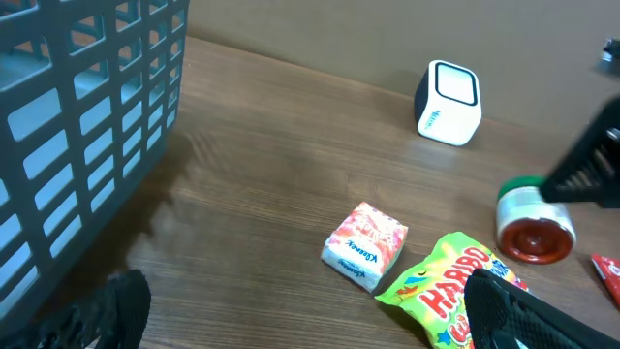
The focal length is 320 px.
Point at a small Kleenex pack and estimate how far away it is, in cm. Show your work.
Position in the image: (365, 245)
Endpoints: (338, 226), (394, 263)
Size in pixels = √((394 - 338)² + (263 - 226)²) = 67 px
Real size ≈ 5.7 cm
Depth = focal length · real size / size in pixels = 320 · 5.7 / 67 = 27.2 cm
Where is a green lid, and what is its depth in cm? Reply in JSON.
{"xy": [520, 184], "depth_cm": 34.6}
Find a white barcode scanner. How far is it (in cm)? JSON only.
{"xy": [448, 101], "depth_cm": 47.1}
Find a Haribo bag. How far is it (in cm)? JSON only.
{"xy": [450, 285], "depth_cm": 25.9}
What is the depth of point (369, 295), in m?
0.267
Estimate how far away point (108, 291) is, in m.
0.077
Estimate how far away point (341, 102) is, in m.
0.520
